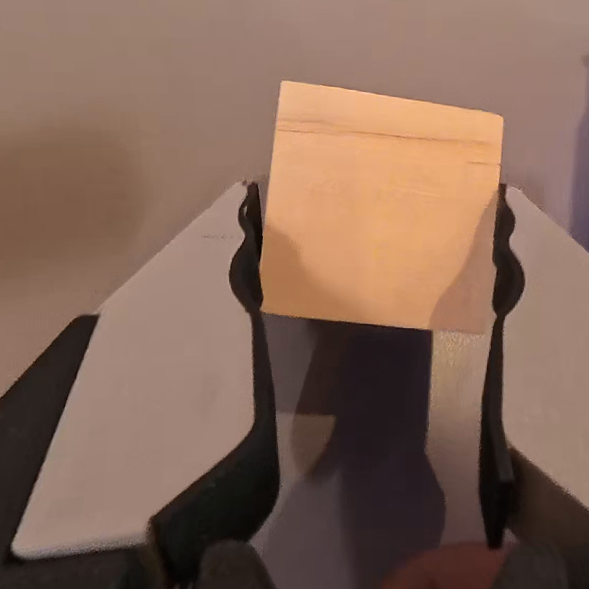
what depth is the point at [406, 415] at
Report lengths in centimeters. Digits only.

16.6

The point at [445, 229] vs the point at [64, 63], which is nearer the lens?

point at [445, 229]

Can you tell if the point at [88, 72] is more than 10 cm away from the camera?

yes

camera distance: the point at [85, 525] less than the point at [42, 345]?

yes

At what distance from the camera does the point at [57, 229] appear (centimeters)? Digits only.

17.9

